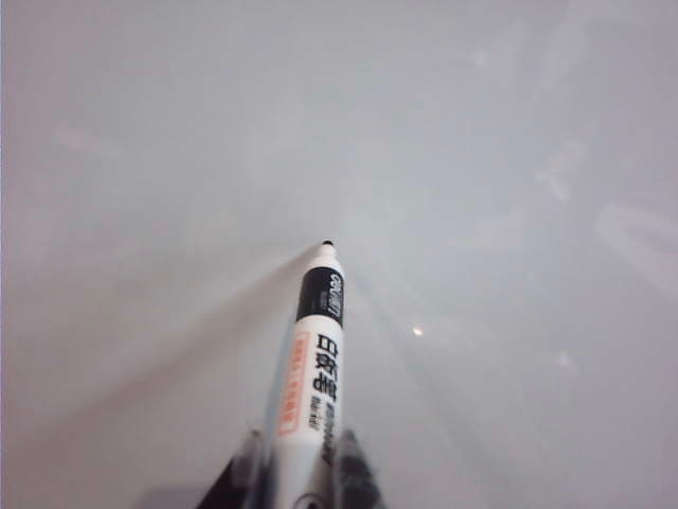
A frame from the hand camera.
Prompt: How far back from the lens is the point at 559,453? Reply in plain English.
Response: The z-distance from the camera to the point at 559,453 is 211 millimeters.

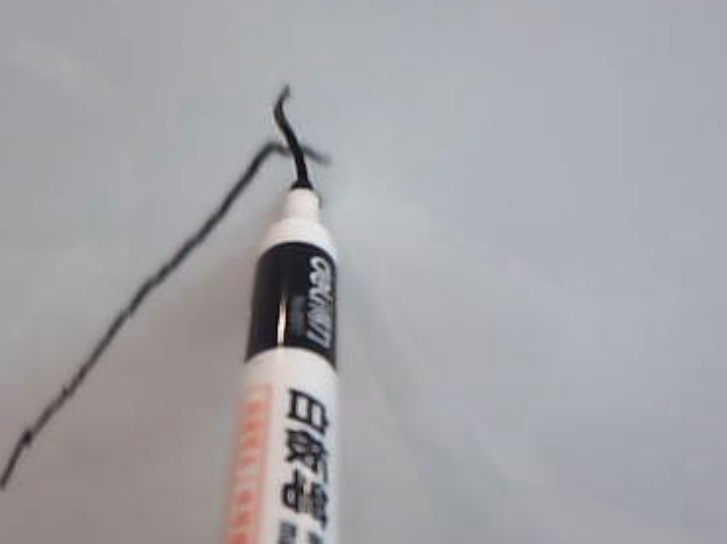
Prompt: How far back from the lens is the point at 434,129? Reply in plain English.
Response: The z-distance from the camera to the point at 434,129 is 183 millimeters.

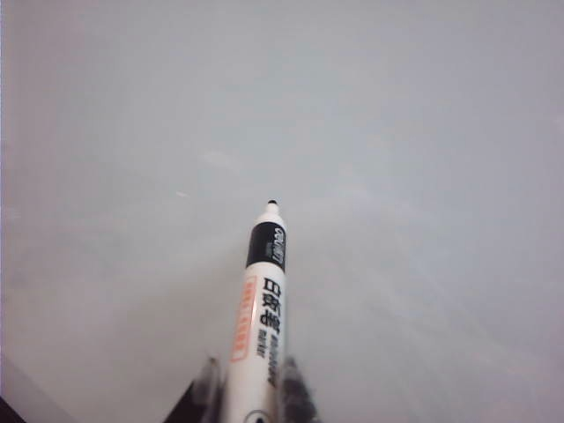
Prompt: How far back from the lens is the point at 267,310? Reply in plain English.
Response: The z-distance from the camera to the point at 267,310 is 113 millimeters.

